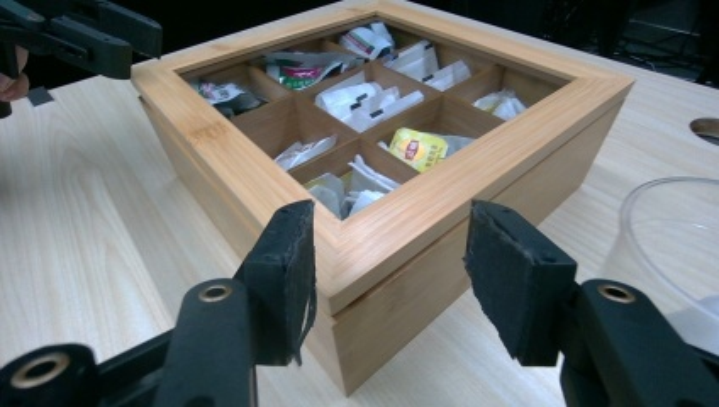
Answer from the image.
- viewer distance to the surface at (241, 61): 27 centimeters
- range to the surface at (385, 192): 19 centimeters
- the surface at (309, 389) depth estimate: 18 centimeters
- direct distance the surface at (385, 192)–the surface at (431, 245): 5 centimeters
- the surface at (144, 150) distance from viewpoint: 34 centimeters
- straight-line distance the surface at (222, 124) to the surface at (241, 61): 11 centimeters
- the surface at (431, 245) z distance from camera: 15 centimeters
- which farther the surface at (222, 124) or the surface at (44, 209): the surface at (44, 209)
